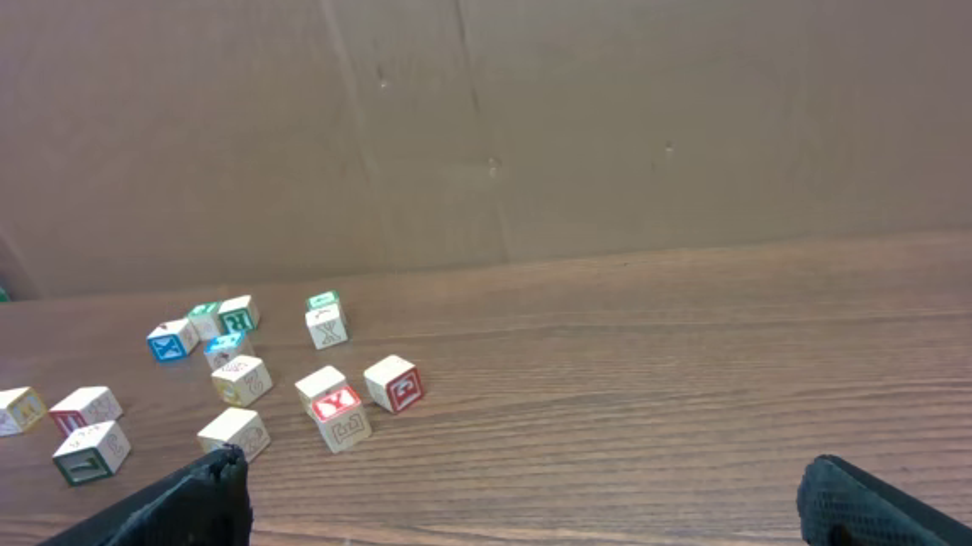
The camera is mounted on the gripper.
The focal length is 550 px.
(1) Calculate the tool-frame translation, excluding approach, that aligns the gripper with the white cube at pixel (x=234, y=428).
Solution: 21.5 cm to the left, 18.4 cm down.
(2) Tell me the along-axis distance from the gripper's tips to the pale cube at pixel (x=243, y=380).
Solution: 30.7 cm.
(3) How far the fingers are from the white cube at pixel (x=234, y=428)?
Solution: 36.7 cm.
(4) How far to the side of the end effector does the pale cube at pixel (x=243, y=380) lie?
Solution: 24.8 cm to the left.
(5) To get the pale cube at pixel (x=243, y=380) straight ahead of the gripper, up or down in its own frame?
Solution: Down.
